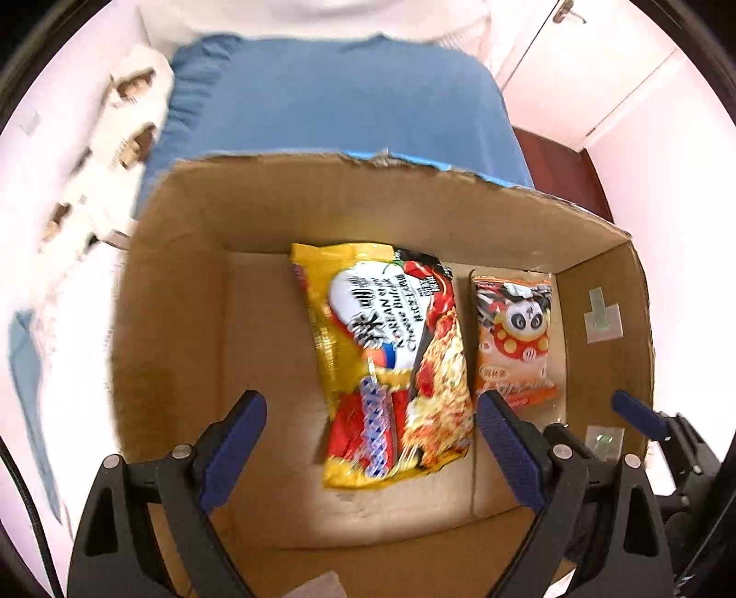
> Estimate the camera's range to the surface at x=216, y=201.
12.8 cm.
> depth from camera for the surface at x=498, y=221
16.3 cm.
> Checking: how far is the surface at x=399, y=470 from the surface at x=216, y=201?
19.3 cm.
> Let me know the depth of the surface at x=399, y=470.
15.9 cm.
> I'm trying to figure out how much farther back the surface at x=435, y=365 is than the surface at x=191, y=397. Any idea?
4.1 cm.
> From the camera, how far is the surface at x=399, y=429?
16.5 cm.
> How far apart are the surface at x=191, y=397 and the surface at x=399, y=429 in real space, point to point?
13.0 cm.
> What distance is the surface at x=342, y=207 from the camera at?
15.1 cm.
